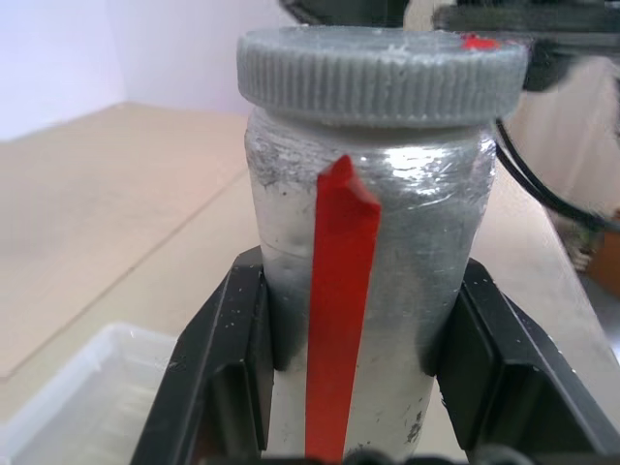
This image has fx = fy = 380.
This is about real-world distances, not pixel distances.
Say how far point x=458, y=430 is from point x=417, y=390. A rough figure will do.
about 1 centimetre
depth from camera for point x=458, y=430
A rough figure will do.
about 7 centimetres
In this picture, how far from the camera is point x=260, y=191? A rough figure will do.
about 7 centimetres
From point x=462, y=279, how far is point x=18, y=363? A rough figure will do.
about 28 centimetres
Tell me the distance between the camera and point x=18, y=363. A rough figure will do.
about 24 centimetres
